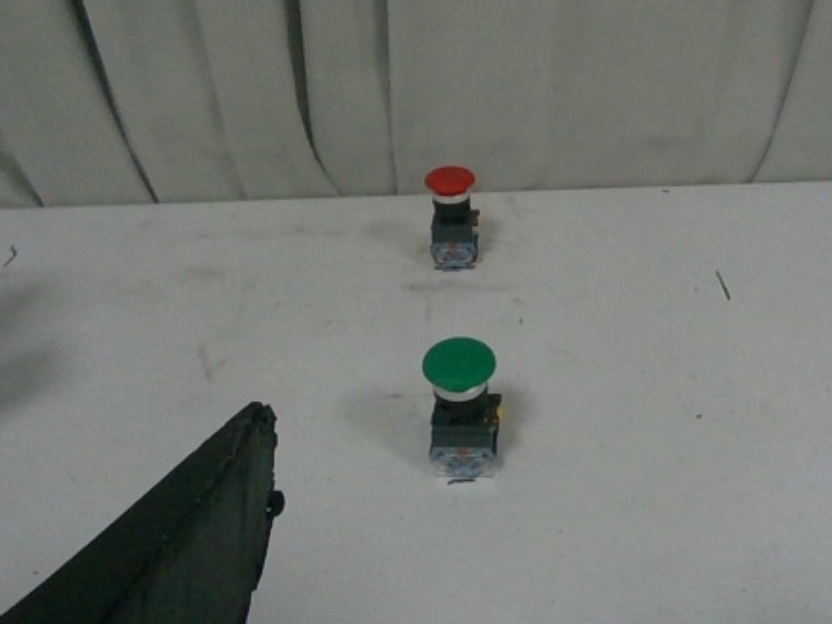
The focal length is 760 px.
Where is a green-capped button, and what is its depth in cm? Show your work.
Position in the image: (457, 364)
Endpoints: (429, 379), (490, 348)
Size in the image = sqrt((490 - 429)^2 + (379 - 348)^2) = 68 px
Real size: about 3.7 cm
Distance from the camera = focal length * real size / size in the image = 760 * 3.7 / 68 = 41.4 cm
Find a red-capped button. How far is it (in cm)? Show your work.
Position in the image: (448, 179)
Endpoints: (425, 180), (475, 180)
Size in the image = 475 - 425 = 50 px
Real size: about 3.8 cm
Distance from the camera = focal length * real size / size in the image = 760 * 3.8 / 50 = 57.8 cm
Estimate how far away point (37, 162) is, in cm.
68.2
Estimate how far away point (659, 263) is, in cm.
60.5
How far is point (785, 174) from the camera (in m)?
0.702
